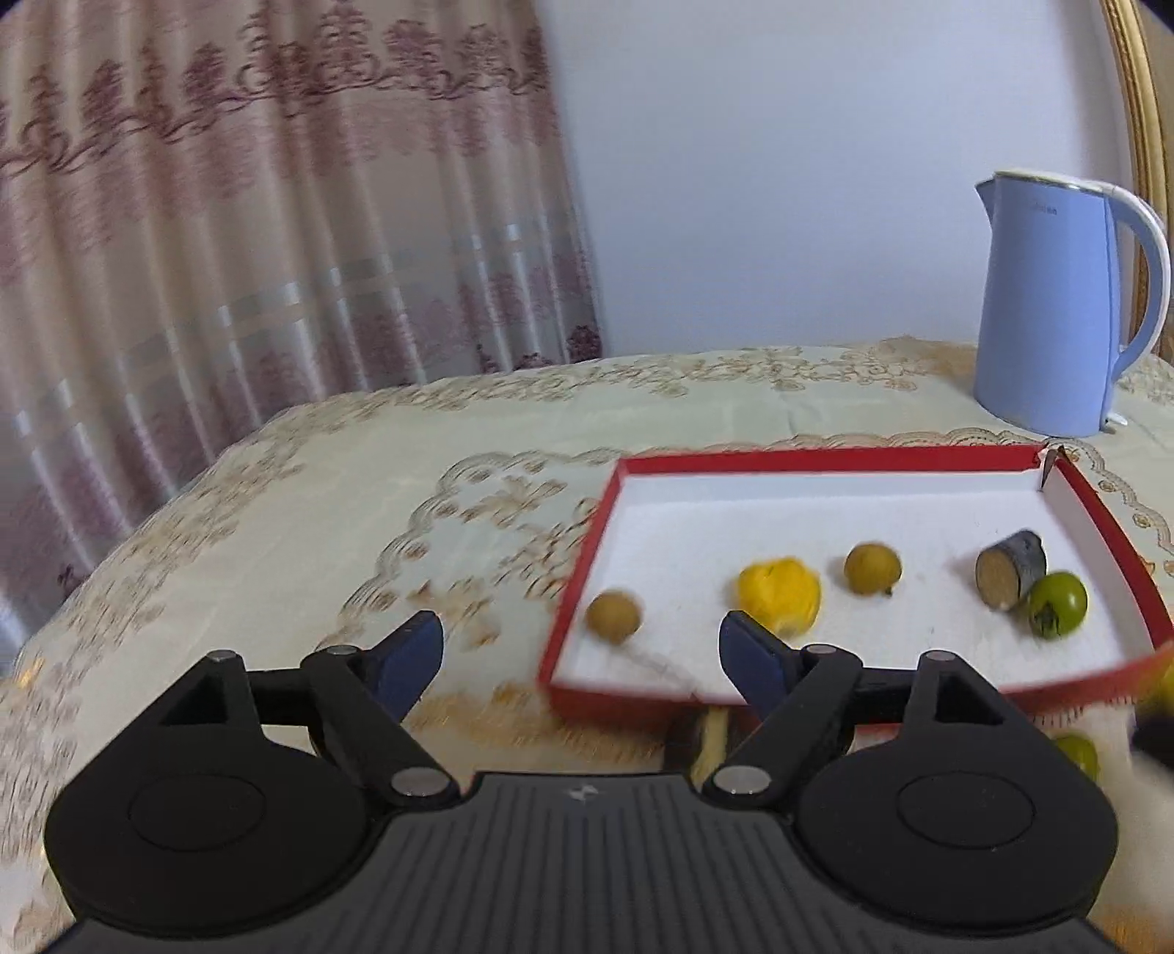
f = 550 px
> With the small round brown longan-like fruit at x=613, y=614 as the reference, is the blue electric kettle at x=1049, y=372 down or up on screen?
up
> The blue electric kettle at x=1049, y=372 remains still. In the picture, must the green round fruit at x=1049, y=607 travel down or up to get to it?
up
> Is the small round brown longan-like fruit at x=613, y=614 narrow enough for the fingers, given they open to 5cm? Yes or no?
yes
> From the viewpoint of the camera, is the small round brown longan-like fruit at x=613, y=614 to the right or left of the blue electric kettle at x=1049, y=372?
left
> If the small round brown longan-like fruit at x=613, y=614 stays put, which way does the green round fruit at x=1049, y=607 go to reach it, right or left?
left
> To be at the green round fruit at x=1049, y=607, must the blue electric kettle at x=1049, y=372 go farther from the camera or closer to it?
closer
